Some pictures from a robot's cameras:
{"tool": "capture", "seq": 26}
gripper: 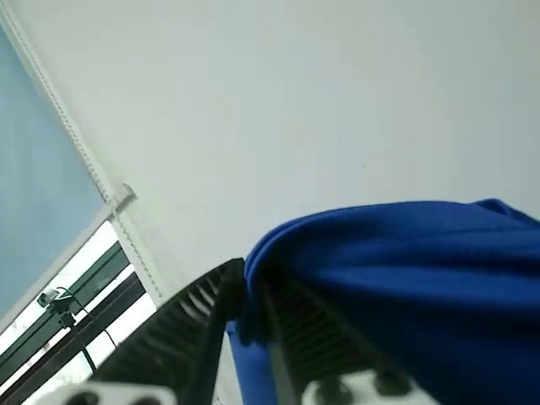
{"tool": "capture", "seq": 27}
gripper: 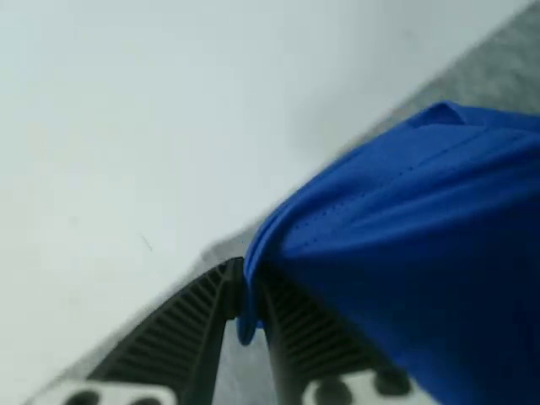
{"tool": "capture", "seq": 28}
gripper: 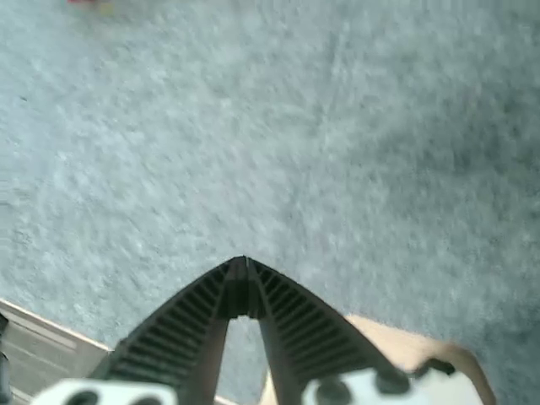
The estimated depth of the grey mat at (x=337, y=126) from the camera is two hundred thirty-six millimetres.
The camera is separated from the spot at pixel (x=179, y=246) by two hundred seventy-two millimetres.
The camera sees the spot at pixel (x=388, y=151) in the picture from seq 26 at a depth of five hundred five millimetres.
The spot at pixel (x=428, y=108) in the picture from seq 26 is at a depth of four hundred eighty-nine millimetres.
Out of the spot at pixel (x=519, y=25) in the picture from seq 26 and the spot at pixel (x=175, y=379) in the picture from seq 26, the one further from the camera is the spot at pixel (x=519, y=25) in the picture from seq 26.
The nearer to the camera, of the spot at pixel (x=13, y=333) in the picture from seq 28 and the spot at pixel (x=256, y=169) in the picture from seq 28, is the spot at pixel (x=256, y=169) in the picture from seq 28.
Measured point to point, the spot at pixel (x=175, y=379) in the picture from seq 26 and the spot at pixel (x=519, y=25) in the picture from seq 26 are five hundred fifty-two millimetres apart.
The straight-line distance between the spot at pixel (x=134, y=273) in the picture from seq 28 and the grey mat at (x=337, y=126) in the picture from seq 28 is one hundred eighty millimetres.
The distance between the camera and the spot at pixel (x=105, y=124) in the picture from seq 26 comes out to seven hundred forty-four millimetres.
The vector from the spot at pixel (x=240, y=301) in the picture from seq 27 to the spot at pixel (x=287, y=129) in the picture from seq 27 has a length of one hundred forty-seven millimetres.
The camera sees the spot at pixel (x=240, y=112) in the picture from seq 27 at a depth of two hundred thirty millimetres.
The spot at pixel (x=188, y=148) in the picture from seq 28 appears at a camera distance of two hundred sixty-two millimetres.
